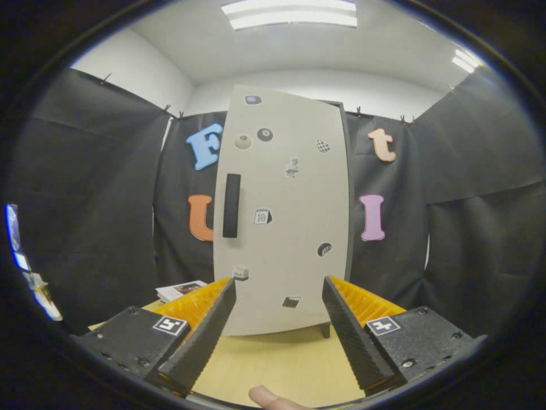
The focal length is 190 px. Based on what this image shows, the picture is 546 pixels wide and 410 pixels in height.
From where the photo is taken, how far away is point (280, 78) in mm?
1739

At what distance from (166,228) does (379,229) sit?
4.371 ft

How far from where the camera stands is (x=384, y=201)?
1.015 m

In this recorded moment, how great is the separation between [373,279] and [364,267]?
0.423 feet

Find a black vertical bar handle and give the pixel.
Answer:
(231,205)

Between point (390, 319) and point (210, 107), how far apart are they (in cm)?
236.0

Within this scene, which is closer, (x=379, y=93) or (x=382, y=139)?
(x=382, y=139)

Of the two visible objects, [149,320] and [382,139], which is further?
[382,139]

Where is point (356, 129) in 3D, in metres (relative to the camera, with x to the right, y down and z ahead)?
(0.575, -0.609, 1.110)

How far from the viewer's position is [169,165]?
44.63 inches

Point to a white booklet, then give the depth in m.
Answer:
(181,290), 0.677 m

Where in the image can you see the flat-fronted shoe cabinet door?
(282,210)

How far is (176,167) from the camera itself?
1138 mm

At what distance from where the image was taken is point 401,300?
35.11 inches

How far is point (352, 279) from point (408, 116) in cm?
150.0

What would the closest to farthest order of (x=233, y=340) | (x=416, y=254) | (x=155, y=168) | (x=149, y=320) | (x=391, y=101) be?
(x=149, y=320)
(x=233, y=340)
(x=416, y=254)
(x=155, y=168)
(x=391, y=101)

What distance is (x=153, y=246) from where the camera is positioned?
1.027 m

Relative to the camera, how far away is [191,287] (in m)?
0.736

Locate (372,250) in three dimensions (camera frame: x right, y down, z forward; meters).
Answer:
(0.609, 0.311, 0.990)

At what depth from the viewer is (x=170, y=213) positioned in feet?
3.527

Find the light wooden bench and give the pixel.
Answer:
(277,364)
